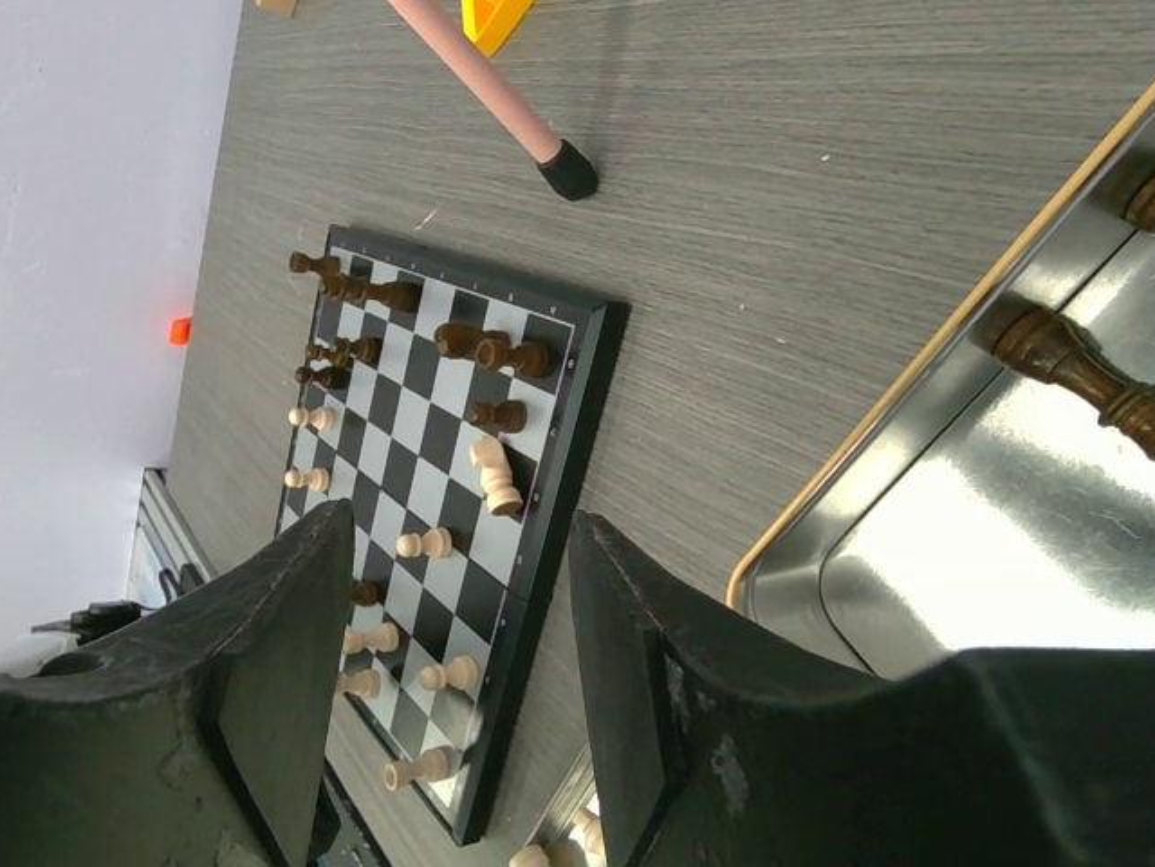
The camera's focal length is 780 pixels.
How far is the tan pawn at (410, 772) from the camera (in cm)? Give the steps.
Real size ≈ 3.7 cm
Edge pixels: (383, 782), (452, 759)
Size in pixels = √((452 − 383)² + (782 − 759)²) = 73 px
Depth = focal length × real size / size in pixels = 780 × 3.7 / 73 = 39.5 cm
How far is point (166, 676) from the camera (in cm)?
6.7
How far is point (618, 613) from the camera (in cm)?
9.6
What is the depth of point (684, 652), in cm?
7.8
